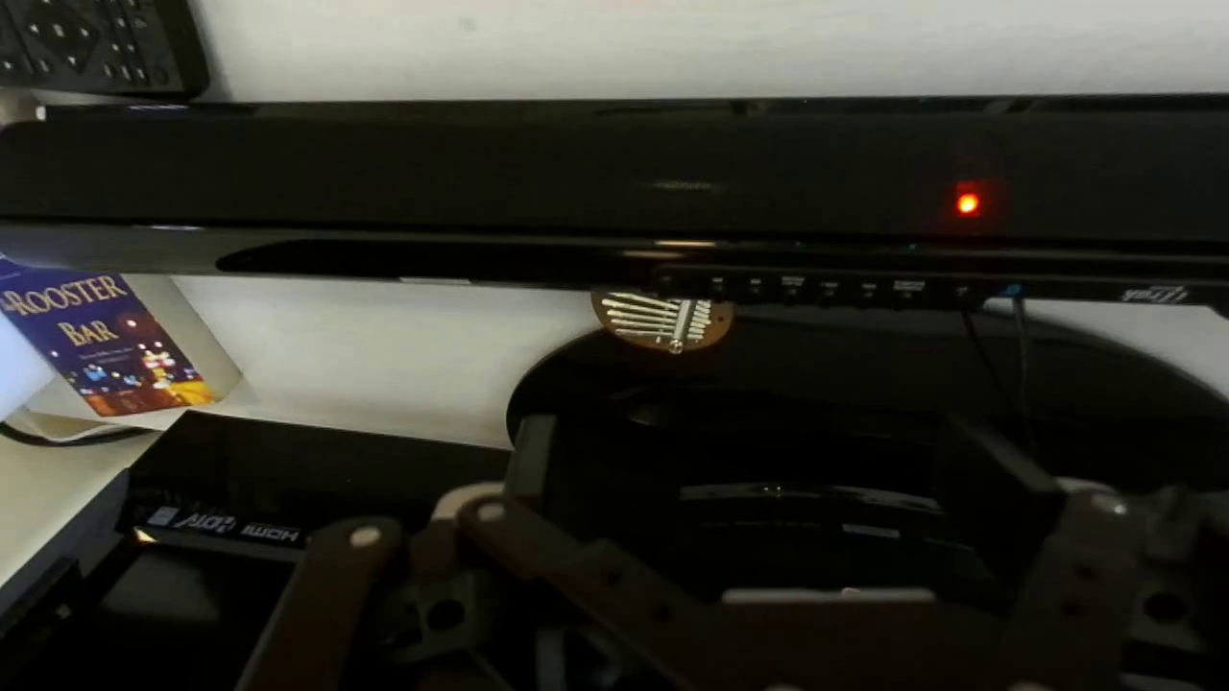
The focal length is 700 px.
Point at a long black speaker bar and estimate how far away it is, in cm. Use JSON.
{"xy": [880, 202], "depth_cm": 23.9}
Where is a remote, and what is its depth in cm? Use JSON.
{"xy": [91, 46], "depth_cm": 30.7}
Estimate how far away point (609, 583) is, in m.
0.089
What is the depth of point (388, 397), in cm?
45.3
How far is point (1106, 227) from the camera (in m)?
0.225
